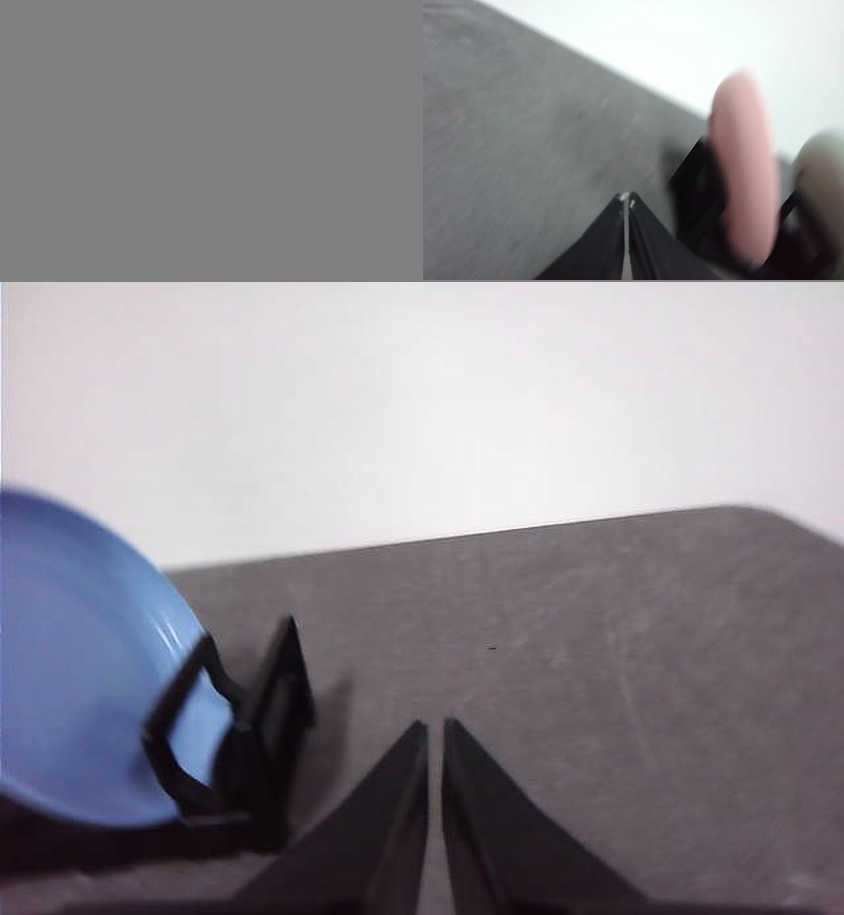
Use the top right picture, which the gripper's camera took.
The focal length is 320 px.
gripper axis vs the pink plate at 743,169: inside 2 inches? no
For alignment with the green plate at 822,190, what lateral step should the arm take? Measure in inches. 8.6 inches to the right
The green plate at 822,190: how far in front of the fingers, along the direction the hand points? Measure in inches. 8.1 inches
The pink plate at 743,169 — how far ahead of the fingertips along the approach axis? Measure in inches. 6.0 inches
